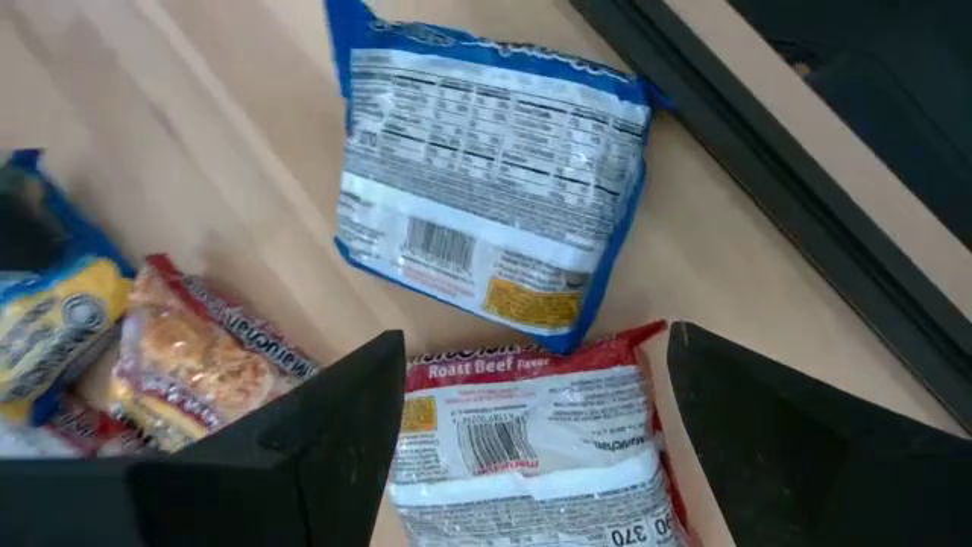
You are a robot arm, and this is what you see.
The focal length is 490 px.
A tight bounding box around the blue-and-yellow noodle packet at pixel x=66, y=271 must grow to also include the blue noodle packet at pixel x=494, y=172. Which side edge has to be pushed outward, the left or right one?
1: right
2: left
1: right
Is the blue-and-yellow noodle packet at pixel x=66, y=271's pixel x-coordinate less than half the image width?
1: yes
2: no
1: yes
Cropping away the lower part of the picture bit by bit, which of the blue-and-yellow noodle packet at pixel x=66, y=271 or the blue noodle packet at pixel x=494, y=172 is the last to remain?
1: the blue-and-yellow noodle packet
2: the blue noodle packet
2: the blue noodle packet
